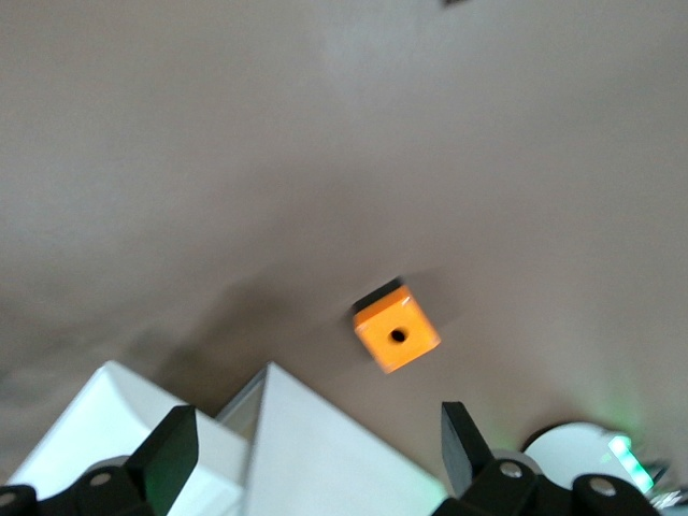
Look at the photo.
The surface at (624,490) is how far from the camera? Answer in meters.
0.093 m
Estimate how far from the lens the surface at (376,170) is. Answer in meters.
0.488 m
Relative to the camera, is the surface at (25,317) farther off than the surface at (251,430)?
Yes
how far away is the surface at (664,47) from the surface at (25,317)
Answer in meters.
0.827 m
